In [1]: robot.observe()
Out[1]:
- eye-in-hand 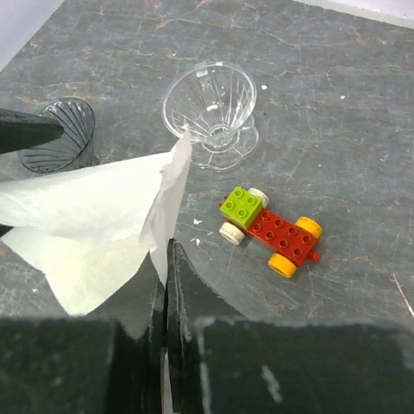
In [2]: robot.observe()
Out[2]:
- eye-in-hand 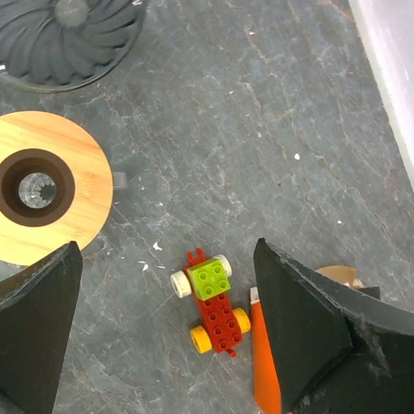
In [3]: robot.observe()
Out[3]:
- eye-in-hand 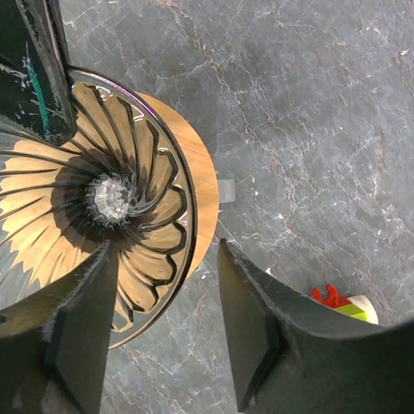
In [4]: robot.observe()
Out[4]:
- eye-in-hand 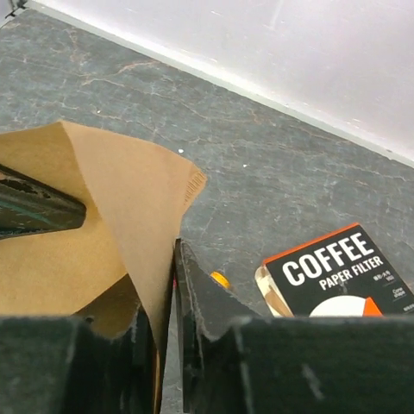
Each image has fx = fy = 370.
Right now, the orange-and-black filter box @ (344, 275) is 324mm from the gripper tips.
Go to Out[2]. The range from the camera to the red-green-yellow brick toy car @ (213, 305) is 387mm.
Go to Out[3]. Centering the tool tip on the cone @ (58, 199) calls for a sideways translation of 57mm to the left.
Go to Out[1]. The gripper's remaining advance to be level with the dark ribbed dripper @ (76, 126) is 317mm.
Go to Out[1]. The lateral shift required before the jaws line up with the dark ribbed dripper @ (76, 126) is 126mm to the left.
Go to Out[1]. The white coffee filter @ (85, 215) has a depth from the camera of 137mm.
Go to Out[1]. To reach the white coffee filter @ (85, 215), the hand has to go left.
